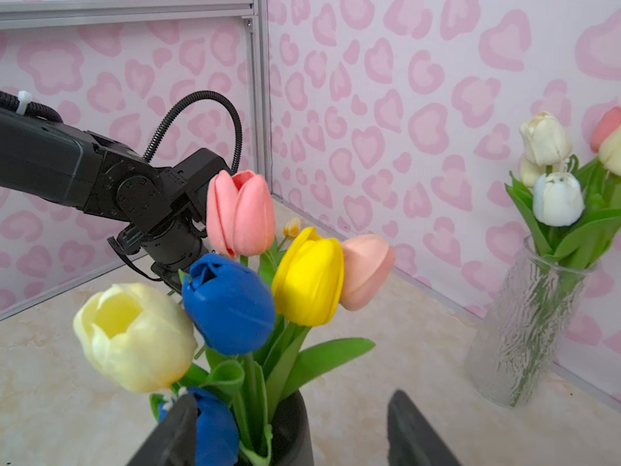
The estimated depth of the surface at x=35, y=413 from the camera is 410 mm.
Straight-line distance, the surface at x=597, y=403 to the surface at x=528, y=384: 110 mm.
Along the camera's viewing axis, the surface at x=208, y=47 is 659 mm out.
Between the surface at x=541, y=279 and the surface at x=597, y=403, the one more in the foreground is the surface at x=541, y=279.
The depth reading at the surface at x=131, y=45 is 566 mm.
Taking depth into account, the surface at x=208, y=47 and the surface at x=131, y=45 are 147 mm apart.
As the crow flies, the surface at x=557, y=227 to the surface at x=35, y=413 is 603 mm.
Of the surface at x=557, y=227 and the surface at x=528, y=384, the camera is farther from the surface at x=528, y=384.
